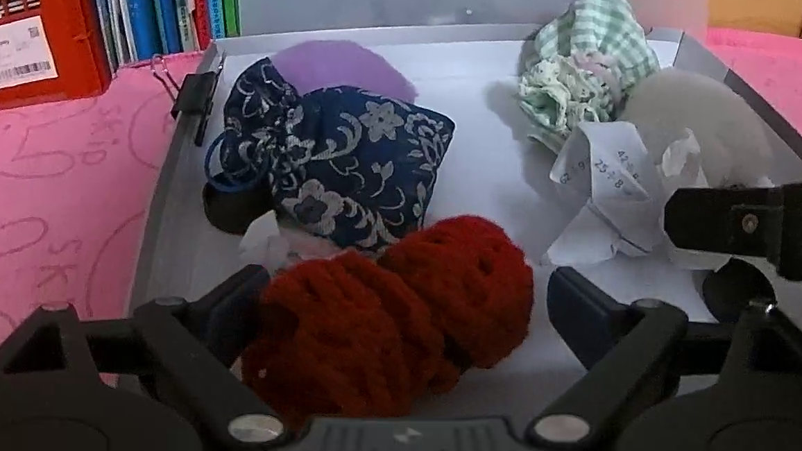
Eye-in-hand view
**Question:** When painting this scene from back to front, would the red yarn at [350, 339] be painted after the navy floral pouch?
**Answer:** yes

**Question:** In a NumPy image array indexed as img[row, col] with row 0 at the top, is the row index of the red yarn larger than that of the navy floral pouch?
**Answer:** yes

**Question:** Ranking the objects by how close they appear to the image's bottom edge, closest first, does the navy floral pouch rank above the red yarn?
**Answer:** no

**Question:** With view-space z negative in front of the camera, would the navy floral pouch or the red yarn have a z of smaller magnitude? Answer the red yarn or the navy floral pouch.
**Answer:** the red yarn

